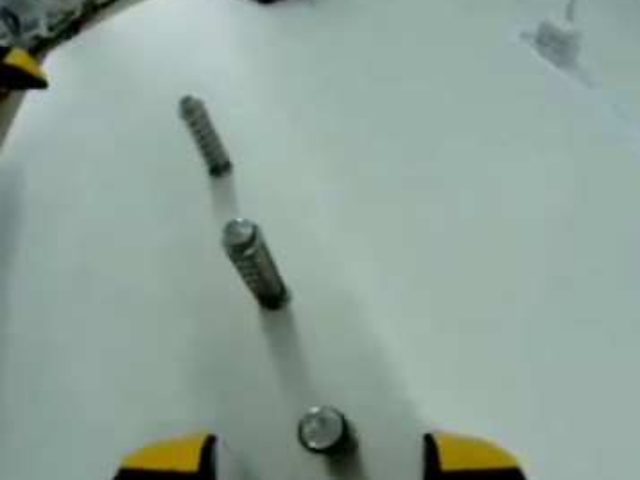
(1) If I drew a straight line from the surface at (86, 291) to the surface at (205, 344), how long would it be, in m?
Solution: 0.094 metres.
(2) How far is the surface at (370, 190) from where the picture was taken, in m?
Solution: 0.210 metres.
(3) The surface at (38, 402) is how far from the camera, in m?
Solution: 0.162 metres.
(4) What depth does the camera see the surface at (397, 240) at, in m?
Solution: 0.190 metres.
